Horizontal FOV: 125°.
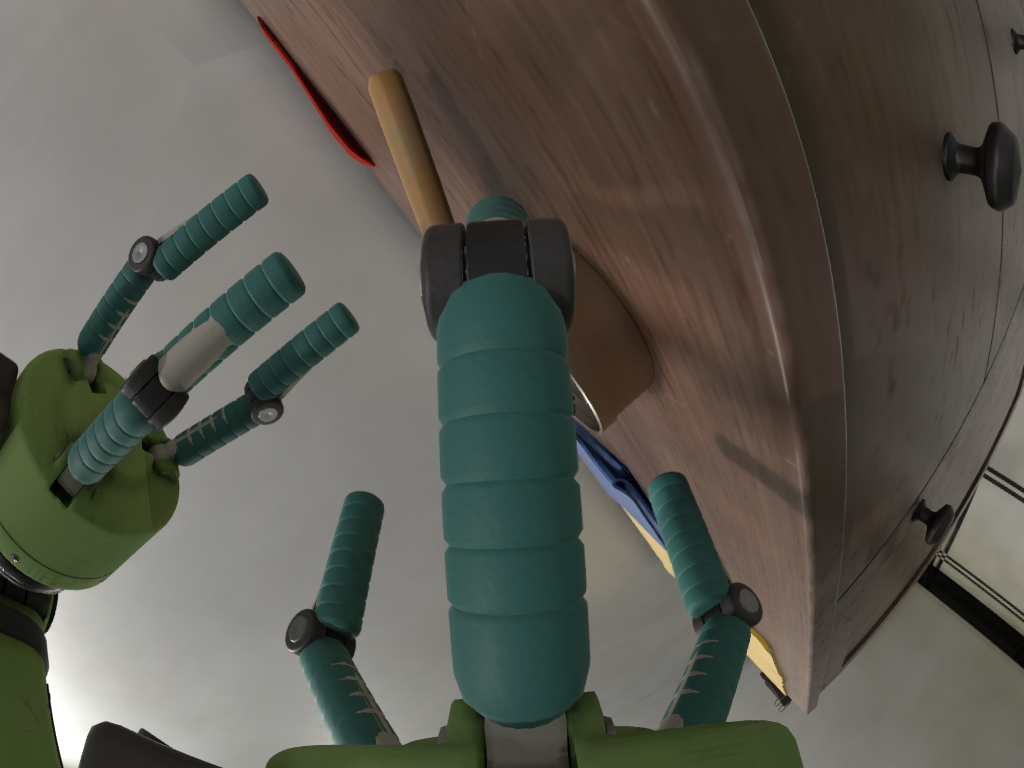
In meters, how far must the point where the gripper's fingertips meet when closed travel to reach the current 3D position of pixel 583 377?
0.03

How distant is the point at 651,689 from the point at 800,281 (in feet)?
4.92

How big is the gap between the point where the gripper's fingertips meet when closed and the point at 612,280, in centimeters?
5.2

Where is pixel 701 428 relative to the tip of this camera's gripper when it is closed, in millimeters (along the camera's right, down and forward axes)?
(67, 3, 23)

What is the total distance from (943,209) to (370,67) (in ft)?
0.80

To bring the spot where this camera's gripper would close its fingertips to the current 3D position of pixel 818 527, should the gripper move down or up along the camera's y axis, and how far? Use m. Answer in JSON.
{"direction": "down", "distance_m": 0.035}

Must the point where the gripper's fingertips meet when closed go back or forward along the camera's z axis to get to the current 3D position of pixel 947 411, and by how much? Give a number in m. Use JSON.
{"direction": "forward", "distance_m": 0.072}

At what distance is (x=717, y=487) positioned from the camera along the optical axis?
0.18 m

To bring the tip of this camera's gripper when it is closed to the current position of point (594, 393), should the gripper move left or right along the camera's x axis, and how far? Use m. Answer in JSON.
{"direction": "right", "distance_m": 0.025}

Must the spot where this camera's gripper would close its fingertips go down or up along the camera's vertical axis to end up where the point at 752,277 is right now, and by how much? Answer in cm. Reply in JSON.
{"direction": "up", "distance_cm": 3.1}

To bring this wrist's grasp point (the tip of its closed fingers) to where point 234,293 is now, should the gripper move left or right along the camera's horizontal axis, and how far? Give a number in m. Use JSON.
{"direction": "left", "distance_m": 0.068}

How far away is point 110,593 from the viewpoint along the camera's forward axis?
448 mm

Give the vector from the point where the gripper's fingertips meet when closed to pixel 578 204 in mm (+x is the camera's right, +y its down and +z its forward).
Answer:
(18, -59, -17)

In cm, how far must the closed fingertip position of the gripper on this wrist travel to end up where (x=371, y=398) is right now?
40.5

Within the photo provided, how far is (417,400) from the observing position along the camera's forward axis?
0.53 meters

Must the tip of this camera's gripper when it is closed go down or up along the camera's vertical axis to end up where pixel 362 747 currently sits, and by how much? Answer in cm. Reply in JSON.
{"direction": "down", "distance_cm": 2.4}

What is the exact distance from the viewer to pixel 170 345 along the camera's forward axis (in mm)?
99

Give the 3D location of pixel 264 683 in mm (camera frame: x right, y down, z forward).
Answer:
(-422, 510, 611)

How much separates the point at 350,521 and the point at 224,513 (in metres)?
0.48

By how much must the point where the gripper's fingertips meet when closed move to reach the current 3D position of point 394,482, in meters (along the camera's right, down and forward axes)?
(-0.144, 0.109, 0.427)
